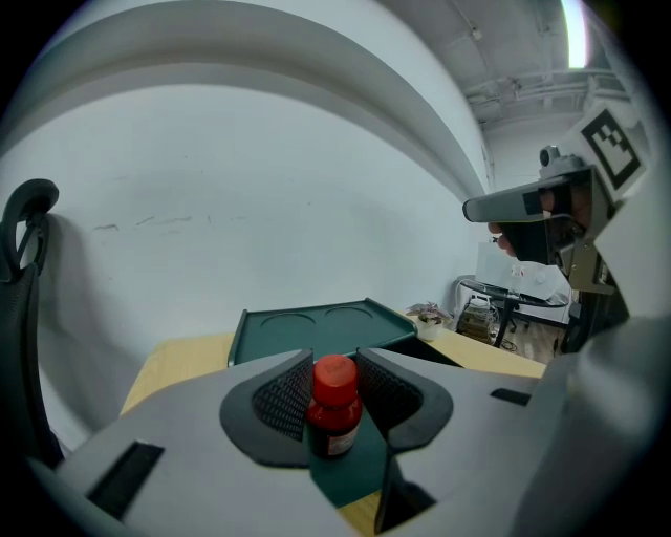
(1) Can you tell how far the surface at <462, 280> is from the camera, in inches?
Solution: ~33.6 inches.
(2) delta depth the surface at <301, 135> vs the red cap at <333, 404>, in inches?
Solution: ~9.5 inches.
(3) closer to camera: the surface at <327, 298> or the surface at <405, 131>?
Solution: The surface at <327, 298>.
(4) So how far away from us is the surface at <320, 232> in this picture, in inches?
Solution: ~15.4 inches.
